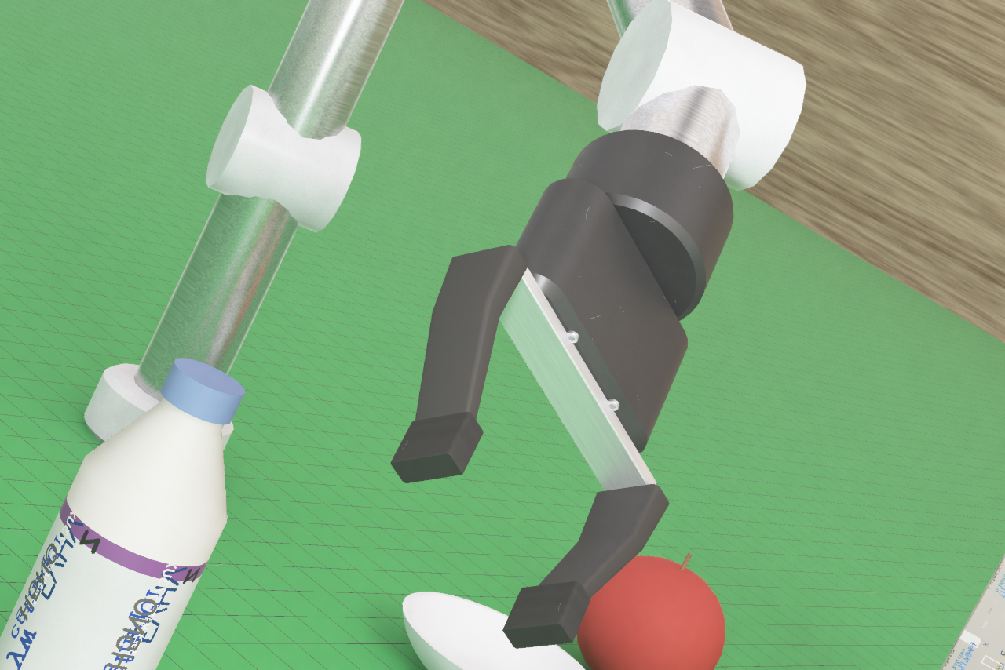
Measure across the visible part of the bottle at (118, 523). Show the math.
Physical span ≈ 6.0 cm
Edges: (65, 498), (206, 565)
Apparent span = sqrt((206 - 65)^2 + (565 - 498)^2) = 156 px
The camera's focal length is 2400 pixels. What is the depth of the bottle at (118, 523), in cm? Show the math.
Distance = focal length * physical span / apparent span = 2400 * 6.0 / 156 = 92.3 cm
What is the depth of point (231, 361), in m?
1.34
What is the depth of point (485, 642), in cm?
128.9
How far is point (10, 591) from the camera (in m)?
1.09
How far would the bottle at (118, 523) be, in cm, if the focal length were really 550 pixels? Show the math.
Distance = focal length * physical span / apparent span = 550 * 6.0 / 156 = 21.2 cm
